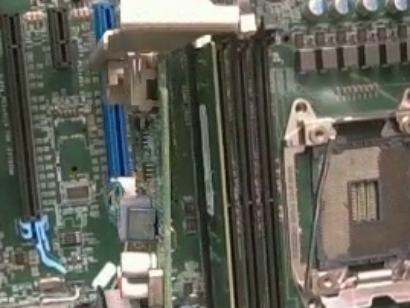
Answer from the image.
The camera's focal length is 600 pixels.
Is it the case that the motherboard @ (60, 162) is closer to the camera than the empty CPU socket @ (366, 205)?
yes

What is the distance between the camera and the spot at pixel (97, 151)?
26.5 centimeters

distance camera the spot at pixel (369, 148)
29.9 centimeters

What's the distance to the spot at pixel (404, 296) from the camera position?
29.8 centimeters

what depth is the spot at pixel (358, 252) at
30.2 centimeters

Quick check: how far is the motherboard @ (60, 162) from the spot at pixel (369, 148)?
14.5 centimeters

